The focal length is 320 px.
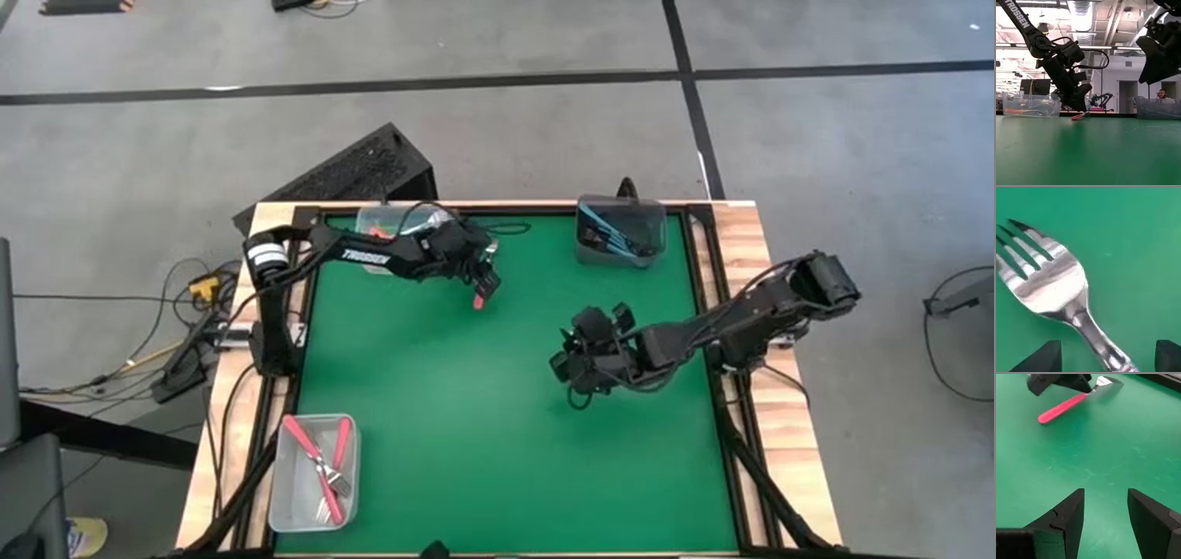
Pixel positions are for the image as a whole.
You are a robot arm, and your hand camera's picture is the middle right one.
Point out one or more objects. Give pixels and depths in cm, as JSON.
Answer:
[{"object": "red-handled fork", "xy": [1041, 287], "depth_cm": 10.4}]

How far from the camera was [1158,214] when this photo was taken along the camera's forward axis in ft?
0.463

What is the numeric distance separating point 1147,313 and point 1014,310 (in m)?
0.050

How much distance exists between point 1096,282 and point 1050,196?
45 mm

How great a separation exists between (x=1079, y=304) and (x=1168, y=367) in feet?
0.110

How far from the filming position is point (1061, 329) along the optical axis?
0.384 ft

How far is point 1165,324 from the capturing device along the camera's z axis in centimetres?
12.2

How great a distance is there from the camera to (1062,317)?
4.08 inches

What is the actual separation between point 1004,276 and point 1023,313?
0.019 metres

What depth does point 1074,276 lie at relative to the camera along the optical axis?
0.350 ft

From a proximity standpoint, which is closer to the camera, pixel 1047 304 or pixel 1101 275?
pixel 1047 304

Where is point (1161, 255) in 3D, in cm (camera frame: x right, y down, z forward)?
(2.9, -1.0, 13.3)

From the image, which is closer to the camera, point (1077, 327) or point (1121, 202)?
point (1077, 327)

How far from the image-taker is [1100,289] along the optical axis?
12.7cm

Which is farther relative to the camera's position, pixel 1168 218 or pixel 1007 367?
pixel 1168 218

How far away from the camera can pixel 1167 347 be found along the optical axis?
9.9 cm

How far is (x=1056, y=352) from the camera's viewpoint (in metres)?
0.094

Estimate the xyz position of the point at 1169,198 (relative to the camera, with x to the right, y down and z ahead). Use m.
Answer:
(0.035, -0.035, 0.144)
